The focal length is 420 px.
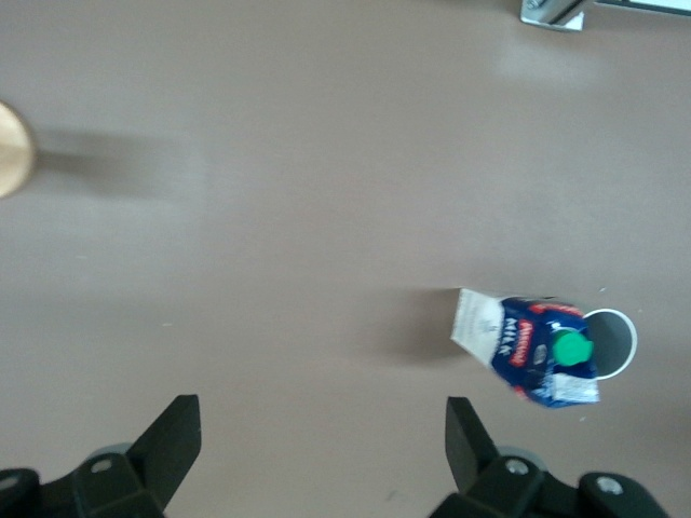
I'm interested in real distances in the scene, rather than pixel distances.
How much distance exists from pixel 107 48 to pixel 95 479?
1.828ft

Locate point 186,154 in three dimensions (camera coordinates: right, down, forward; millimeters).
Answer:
(-202, -135, 517)

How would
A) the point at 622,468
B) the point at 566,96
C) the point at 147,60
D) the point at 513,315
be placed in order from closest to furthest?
the point at 513,315, the point at 147,60, the point at 566,96, the point at 622,468

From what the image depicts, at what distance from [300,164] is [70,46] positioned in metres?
0.305

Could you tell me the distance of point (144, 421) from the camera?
1.781ft

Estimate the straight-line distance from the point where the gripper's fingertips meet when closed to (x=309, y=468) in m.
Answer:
0.457

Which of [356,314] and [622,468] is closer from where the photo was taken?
[356,314]

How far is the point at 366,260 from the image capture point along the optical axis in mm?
544

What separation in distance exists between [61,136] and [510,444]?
2.330 feet

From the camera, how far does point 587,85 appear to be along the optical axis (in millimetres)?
543

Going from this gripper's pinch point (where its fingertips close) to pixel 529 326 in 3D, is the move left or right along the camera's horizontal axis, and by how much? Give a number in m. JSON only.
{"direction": "right", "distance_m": 0.185}

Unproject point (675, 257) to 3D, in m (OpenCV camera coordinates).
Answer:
(0.451, -0.009, 0.573)

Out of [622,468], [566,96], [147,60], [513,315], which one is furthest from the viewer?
[622,468]

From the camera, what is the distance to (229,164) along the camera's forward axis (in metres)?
0.521

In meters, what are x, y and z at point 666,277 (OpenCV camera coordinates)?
(0.441, 0.020, 0.575)

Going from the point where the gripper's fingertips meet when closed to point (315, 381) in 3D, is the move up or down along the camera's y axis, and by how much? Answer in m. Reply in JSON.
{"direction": "down", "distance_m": 0.094}

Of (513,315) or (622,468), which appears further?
(622,468)

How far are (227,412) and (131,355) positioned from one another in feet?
0.472

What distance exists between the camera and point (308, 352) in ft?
1.803

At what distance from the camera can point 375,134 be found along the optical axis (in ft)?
1.738

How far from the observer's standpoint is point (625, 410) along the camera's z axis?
0.590 m

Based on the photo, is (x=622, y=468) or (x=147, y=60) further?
(x=622, y=468)

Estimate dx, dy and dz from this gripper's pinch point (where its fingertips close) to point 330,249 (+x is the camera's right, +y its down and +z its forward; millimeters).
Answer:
(-13, -80, 375)

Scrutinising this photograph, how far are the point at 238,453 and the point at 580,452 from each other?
0.479m

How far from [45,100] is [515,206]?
60.0cm

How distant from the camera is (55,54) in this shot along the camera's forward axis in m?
0.496

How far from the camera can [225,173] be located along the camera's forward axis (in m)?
0.522
